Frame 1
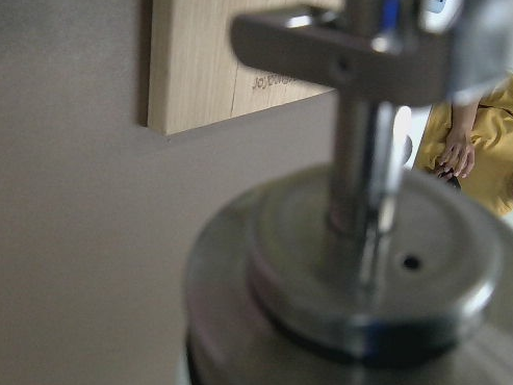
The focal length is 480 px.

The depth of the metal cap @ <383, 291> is 0.109 metres.
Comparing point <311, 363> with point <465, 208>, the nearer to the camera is point <311, 363>.
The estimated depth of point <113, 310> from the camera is 0.361 metres.
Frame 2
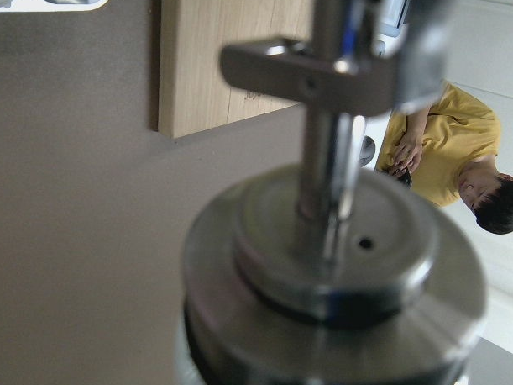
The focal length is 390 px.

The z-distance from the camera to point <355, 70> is 0.095 metres.
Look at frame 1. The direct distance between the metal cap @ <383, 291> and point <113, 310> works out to 0.293 metres.
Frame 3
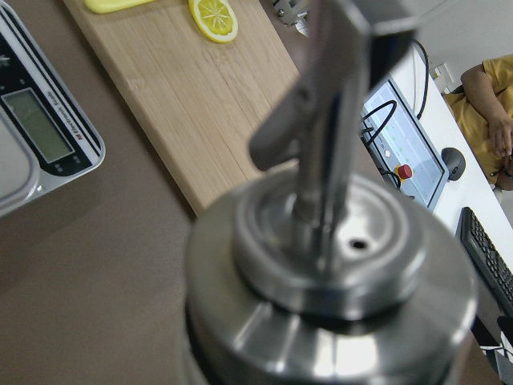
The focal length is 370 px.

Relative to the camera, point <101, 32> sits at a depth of 0.317 metres.
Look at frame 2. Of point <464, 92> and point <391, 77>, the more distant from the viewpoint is point <464, 92>.
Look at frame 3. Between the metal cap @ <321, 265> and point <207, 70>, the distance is 0.314 metres.
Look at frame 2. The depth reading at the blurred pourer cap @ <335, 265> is 0.111 metres.
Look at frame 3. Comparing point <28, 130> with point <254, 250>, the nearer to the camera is point <254, 250>.
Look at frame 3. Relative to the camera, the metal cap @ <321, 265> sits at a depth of 0.112 metres.
